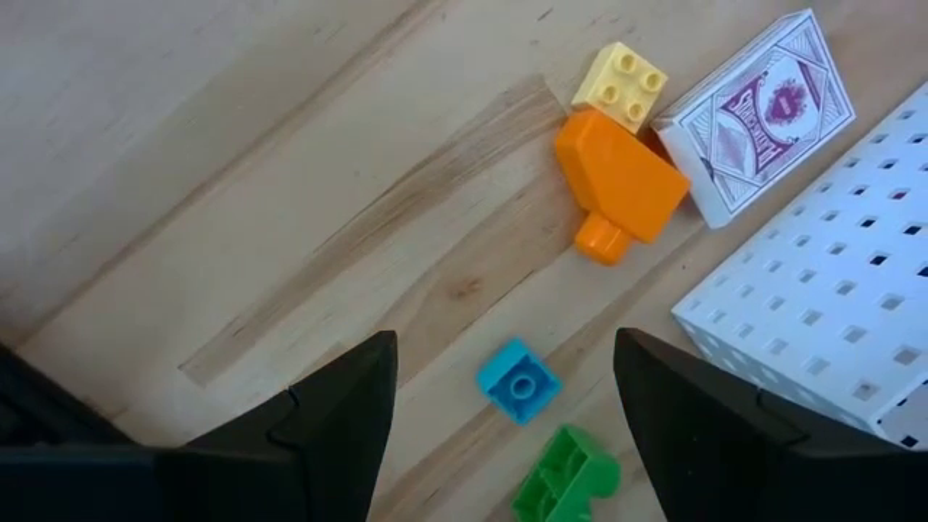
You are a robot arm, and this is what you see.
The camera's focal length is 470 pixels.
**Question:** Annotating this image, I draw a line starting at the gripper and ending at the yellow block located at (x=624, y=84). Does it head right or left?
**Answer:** Right

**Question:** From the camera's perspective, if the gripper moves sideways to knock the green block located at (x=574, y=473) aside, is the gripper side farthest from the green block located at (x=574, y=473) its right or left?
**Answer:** Left

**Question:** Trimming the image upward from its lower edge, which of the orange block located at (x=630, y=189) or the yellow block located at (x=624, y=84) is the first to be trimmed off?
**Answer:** The orange block

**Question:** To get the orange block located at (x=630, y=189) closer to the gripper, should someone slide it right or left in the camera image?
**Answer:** Left

